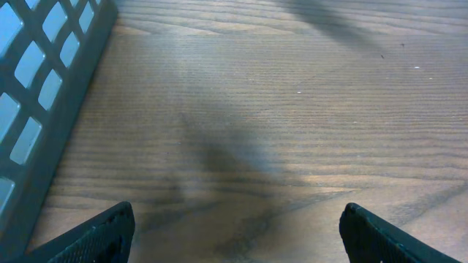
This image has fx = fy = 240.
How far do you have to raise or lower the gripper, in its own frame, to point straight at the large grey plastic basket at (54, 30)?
It's 6.5 cm up in the gripper's frame.
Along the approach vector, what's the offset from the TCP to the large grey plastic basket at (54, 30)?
8.8 cm more.
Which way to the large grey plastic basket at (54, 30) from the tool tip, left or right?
Should be left.
